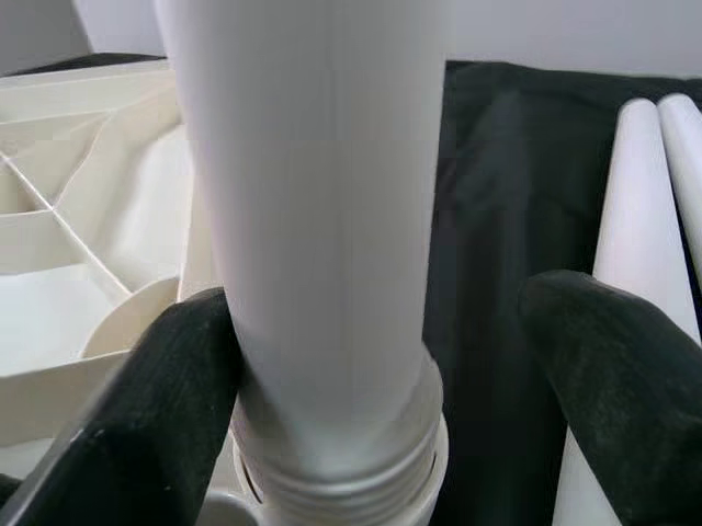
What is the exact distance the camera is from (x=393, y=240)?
0.06m

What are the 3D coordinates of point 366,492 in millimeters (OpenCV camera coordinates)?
(3, 43, 80)

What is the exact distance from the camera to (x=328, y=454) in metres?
0.08

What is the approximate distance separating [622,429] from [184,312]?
7.1cm

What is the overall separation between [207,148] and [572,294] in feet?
0.22

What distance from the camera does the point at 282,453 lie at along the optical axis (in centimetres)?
8.2

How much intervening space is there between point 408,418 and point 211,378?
0.04m

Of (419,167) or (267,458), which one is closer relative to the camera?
(419,167)

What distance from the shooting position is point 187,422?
0.06 m

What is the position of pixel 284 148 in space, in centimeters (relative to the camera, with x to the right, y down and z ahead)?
(-0.8, -1.3, 5.4)

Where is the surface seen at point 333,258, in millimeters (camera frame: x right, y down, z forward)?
(-2, 0, 60)

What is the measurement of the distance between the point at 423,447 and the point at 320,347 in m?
0.03

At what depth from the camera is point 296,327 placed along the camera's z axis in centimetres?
6.6

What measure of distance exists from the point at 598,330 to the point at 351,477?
0.05m

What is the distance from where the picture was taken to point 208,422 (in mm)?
71

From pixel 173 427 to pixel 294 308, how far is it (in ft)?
0.08

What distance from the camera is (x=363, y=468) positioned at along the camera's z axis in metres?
0.08

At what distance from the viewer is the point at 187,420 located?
64 millimetres

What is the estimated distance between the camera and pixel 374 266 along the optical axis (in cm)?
6.2

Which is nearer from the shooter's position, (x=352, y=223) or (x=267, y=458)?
(x=352, y=223)
